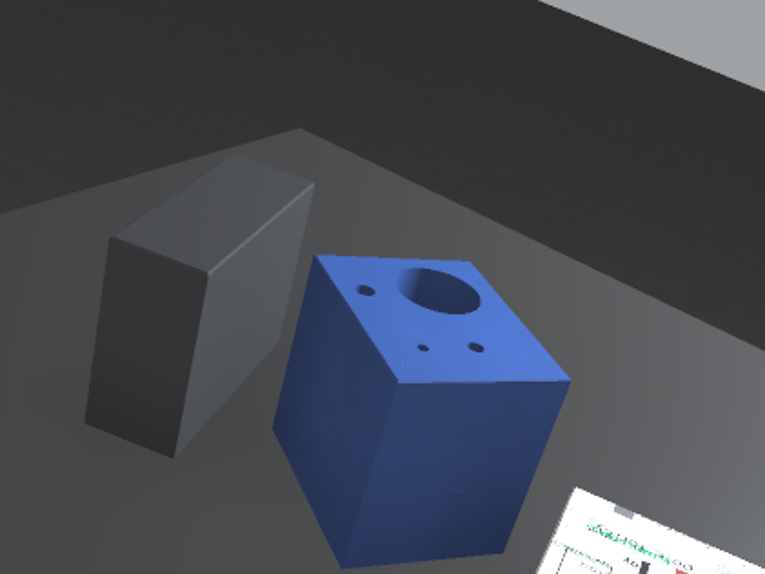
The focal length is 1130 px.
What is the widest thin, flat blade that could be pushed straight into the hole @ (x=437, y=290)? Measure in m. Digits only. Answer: 0.031
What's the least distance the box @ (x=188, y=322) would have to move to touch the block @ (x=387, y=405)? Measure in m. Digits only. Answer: 0.021
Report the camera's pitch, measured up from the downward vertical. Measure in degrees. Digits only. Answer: 63
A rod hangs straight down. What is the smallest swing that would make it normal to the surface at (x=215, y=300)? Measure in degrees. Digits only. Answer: 90
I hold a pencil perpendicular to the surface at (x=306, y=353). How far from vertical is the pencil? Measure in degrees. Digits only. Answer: 90
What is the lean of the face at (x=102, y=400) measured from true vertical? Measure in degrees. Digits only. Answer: 0
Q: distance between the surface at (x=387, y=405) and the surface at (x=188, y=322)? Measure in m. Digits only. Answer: 0.076
